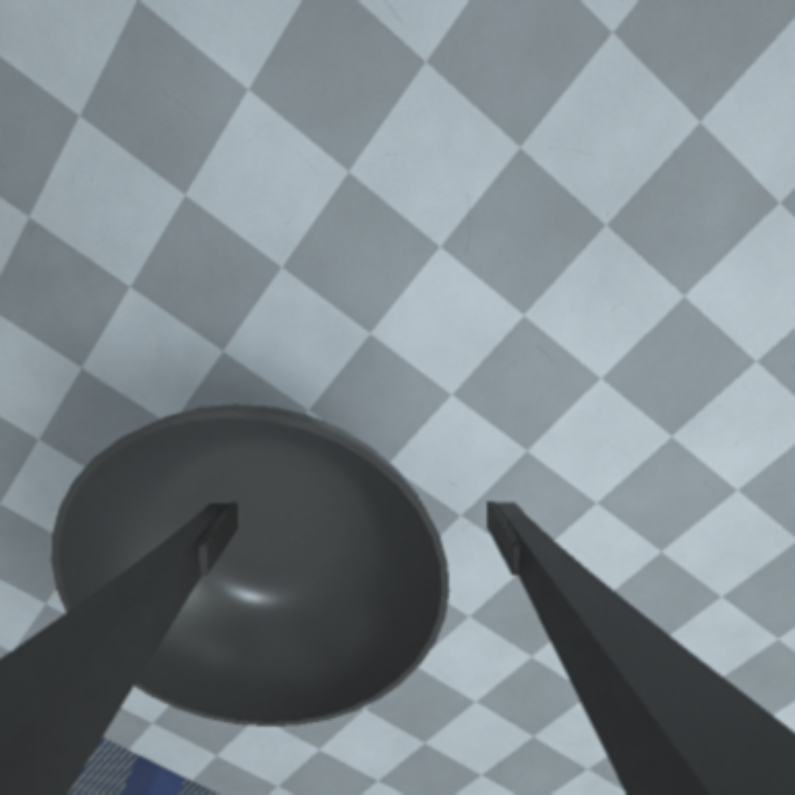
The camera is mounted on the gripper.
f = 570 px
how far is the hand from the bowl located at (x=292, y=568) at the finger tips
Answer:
Approximately 12.1 cm.
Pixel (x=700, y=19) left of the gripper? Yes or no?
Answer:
no
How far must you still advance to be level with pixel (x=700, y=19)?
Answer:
I'd say 4.0 cm.
